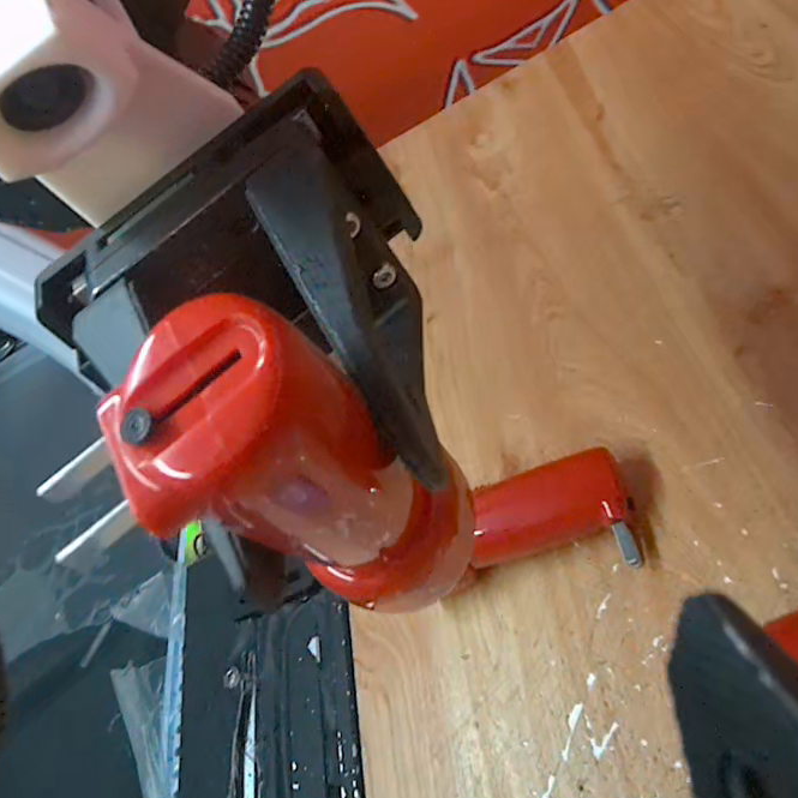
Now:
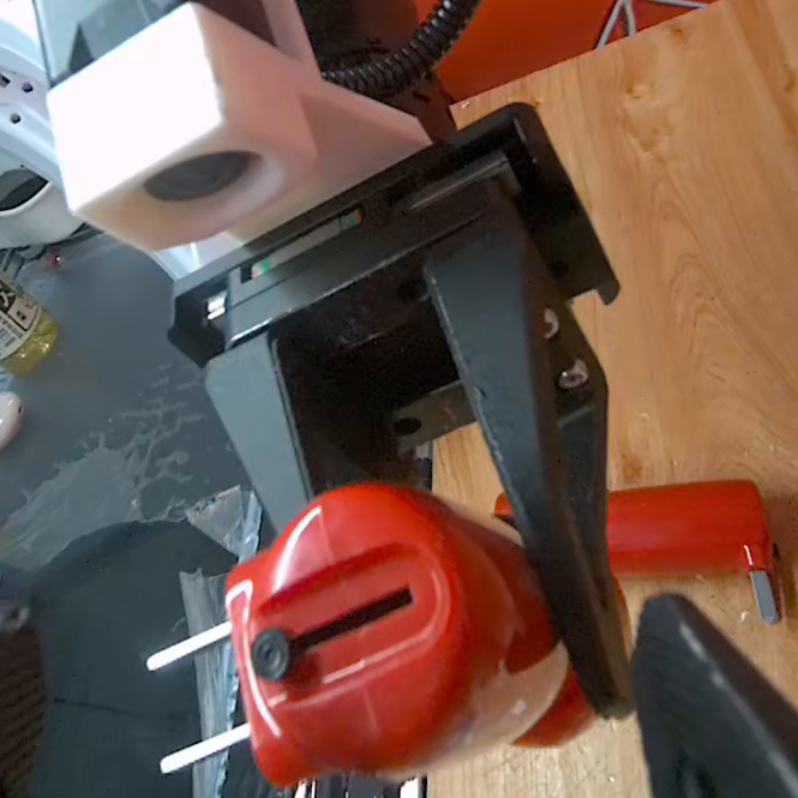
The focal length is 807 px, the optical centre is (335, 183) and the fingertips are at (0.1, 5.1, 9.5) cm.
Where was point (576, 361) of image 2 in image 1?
[384, 265]
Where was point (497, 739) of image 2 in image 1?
[348, 546]
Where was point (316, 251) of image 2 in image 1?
[159, 208]
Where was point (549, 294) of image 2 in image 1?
[353, 208]
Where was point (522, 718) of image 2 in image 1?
[371, 530]
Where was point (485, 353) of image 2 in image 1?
[301, 248]
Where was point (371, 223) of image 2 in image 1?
[203, 177]
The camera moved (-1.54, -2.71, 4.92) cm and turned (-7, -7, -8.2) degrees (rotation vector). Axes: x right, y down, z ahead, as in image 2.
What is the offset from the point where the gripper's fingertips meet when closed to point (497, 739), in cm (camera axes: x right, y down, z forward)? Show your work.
In image 1: (348, 546)
Lens distortion: small
Corrected for the turn = (348, 546) rotated by (7, 7, 8.2) degrees = (401, 440)
Shift in y = 440 - 739 = -299 px
Pixels from centre = 440 - 183 = 257 px
Depth = (focal length × move down - pixels from centre × move ahead) / shift = (807 × (-2.71) - 257 × 4.92) / (-299) = (-2186.97 - 1264.44) / (-299) = -3451.41 / (-299) = 11.5 cm
Right of the camera ≈ 2.3 cm
Down from the camera ≈ 7.4 cm
Offset = (right, down, depth) - fingertips = (2.3, 7.4, 11.5) - (0.1, 5.1, 9.5) = (2.2, 2.3, 2.0) cm
Between the fingers? no
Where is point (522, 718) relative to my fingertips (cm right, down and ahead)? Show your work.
In image 1: (371, 530)
Lens distortion: small
Corrected for the turn = (371, 530) rotated by (7, 7, 8.2) degrees = (425, 430)
Shift in y = 430 - 718 = -288 px
Pixels from centre = 430 - 183 = 247 px
Depth = (focal length × move down - pixels from centre × move ahead) / shift = (807 × (-2.71) - 247 × 4.92) / (-288) = (-2186.97 - 1215.24) / (-288) = -3402.21 / (-288) = 11.8 cm
Right of the camera ≈ 2.7 cm
Down from the camera ≈ 7.3 cm
Offset = (right, down, depth) - fingertips = (2.7, 7.3, 11.8) - (0.1, 5.1, 9.5) = (2.6, 2.2, 2.3) cm
Between the fingers? no
